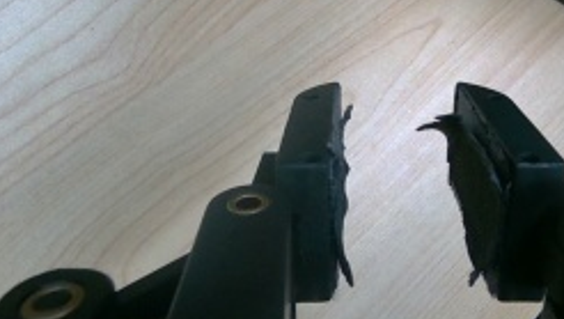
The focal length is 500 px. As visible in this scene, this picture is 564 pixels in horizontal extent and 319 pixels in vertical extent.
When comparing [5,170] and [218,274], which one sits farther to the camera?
[5,170]

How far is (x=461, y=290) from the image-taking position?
0.200 meters

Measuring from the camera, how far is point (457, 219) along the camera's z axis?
199 millimetres

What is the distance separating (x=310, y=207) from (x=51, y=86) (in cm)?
12.5

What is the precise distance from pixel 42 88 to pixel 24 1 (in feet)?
0.095

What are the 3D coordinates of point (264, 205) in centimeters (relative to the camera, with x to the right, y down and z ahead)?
(-0.2, 0.7, 7.9)

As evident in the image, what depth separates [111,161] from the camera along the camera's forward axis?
0.586 feet

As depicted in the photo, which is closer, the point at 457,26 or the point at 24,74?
the point at 24,74

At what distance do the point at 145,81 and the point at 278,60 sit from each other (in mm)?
47

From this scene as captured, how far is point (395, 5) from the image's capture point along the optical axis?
194mm

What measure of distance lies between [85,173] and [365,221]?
3.93 inches

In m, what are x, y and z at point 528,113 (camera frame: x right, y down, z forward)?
(0.108, -0.020, 0.205)

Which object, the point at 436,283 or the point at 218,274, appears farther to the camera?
the point at 436,283

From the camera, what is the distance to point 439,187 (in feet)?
0.649

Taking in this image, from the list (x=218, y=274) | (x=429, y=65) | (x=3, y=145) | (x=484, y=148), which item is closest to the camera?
(x=218, y=274)

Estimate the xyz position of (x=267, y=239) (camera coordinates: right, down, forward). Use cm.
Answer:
(-0.2, 1.1, 7.2)

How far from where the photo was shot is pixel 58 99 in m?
0.176

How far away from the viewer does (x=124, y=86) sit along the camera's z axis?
179 millimetres

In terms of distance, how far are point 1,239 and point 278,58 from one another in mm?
107

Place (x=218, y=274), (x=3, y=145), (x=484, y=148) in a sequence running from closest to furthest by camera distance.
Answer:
1. (x=218, y=274)
2. (x=484, y=148)
3. (x=3, y=145)

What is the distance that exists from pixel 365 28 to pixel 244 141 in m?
0.065

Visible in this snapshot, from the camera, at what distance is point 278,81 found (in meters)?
0.187

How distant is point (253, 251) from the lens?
6.9 cm
